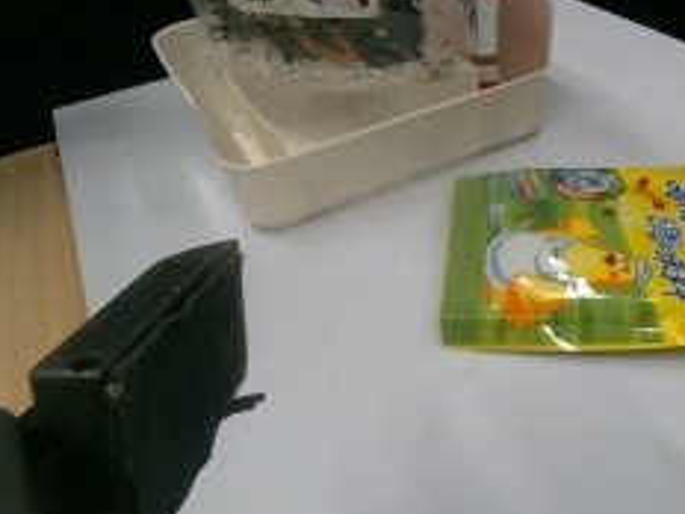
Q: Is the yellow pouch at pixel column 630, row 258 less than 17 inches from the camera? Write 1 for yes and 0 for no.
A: 1
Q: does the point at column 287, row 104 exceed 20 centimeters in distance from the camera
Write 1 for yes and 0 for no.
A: 1
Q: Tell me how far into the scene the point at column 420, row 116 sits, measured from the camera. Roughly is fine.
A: ~38 centimeters.
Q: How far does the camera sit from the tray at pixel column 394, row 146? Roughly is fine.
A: ~38 centimeters.
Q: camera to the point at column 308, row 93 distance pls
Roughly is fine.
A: ~44 centimeters.
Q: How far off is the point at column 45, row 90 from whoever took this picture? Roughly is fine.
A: ~127 centimeters.
